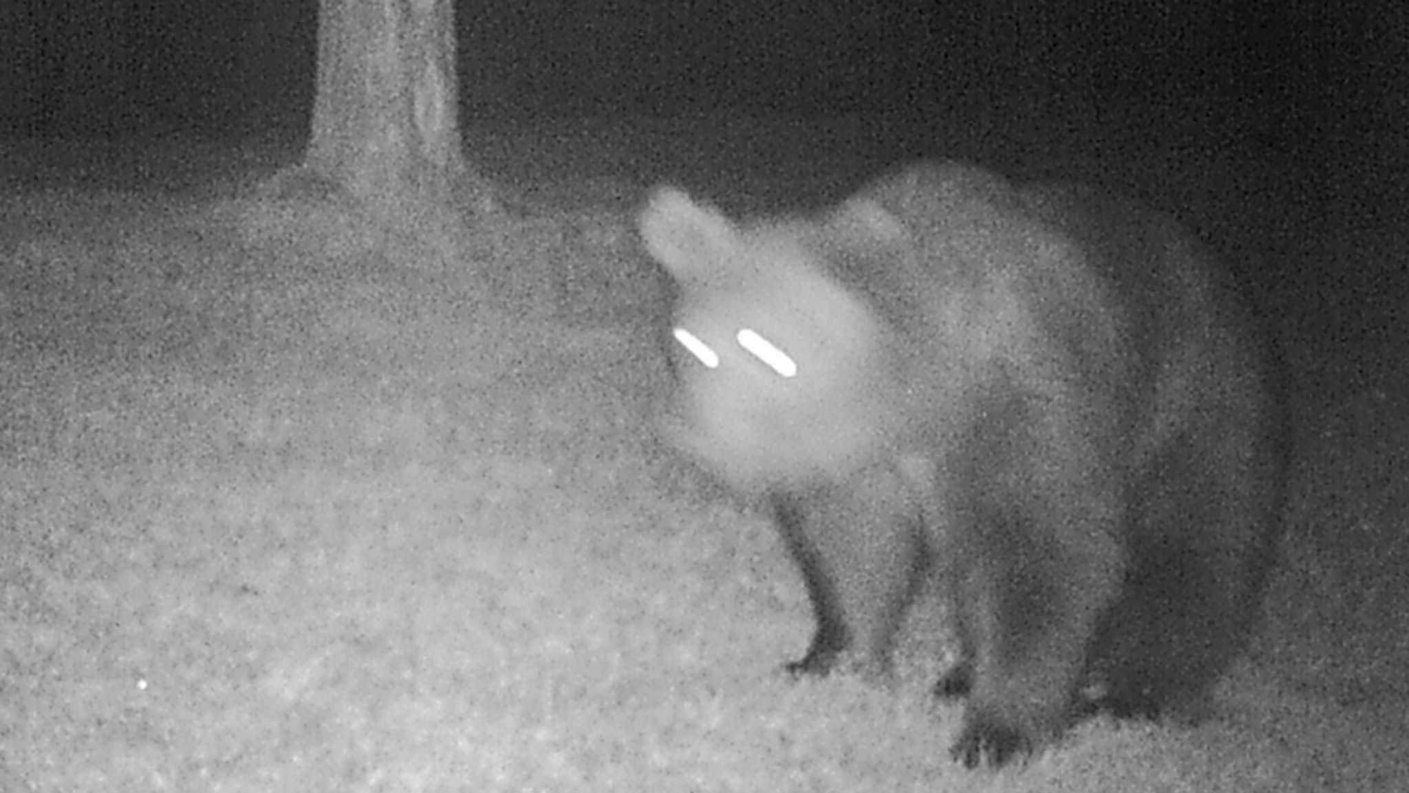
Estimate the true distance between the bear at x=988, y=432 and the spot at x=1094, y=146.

0.63 metres

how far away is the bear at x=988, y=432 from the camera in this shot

3.80 metres

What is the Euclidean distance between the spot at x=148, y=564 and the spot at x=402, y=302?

0.71 metres

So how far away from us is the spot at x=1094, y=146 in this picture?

4.09 metres

